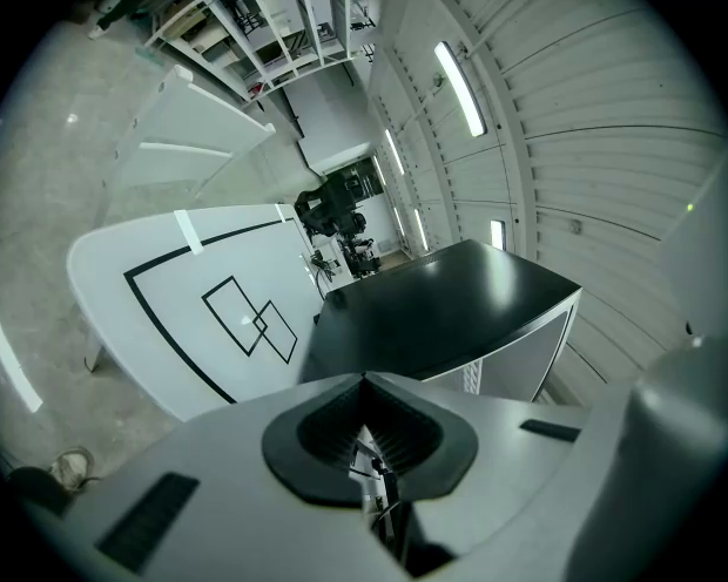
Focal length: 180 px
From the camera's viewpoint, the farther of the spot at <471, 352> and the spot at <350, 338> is the spot at <350, 338>.
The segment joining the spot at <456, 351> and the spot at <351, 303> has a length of 24.8 centimeters.
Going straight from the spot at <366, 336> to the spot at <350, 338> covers 3.1 centimeters.
